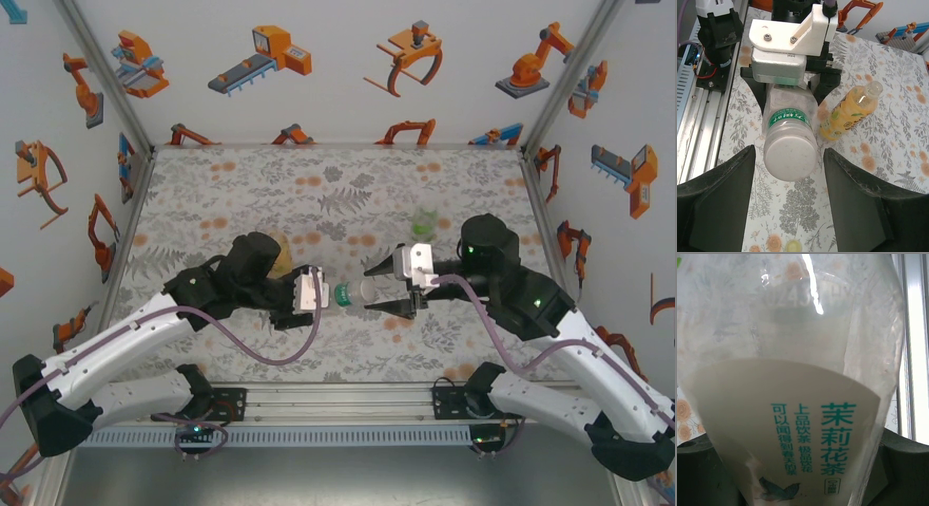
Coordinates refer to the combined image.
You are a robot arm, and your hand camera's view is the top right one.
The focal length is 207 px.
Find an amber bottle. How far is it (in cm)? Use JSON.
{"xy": [851, 111], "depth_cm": 41.0}
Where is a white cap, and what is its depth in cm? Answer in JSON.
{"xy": [789, 157], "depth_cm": 14.6}
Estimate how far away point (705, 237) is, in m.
0.07
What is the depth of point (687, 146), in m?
0.44
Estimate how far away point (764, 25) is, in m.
0.16
